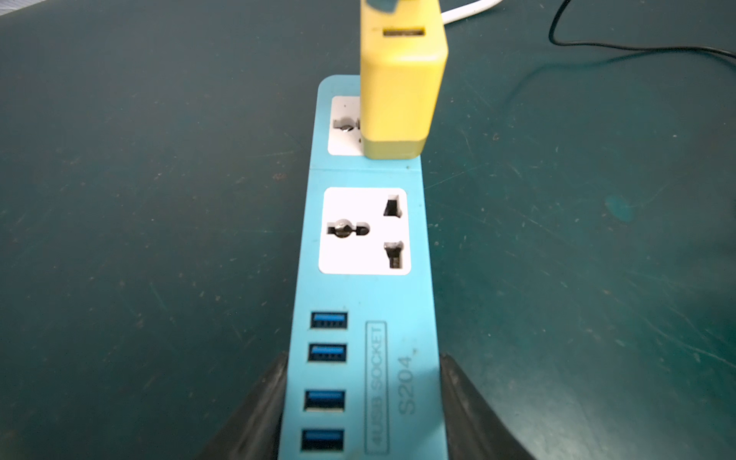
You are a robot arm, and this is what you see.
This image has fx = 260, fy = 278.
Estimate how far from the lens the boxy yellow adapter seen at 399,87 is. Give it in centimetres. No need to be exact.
8 cm.
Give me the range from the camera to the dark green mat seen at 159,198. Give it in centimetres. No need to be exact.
About 14 cm.
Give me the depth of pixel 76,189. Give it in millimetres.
Roughly 142 mm.
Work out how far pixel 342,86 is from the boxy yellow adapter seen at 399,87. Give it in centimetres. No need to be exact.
Estimated: 5 cm.
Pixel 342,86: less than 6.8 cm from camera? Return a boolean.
false
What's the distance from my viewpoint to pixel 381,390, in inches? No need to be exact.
Roughly 3 in.
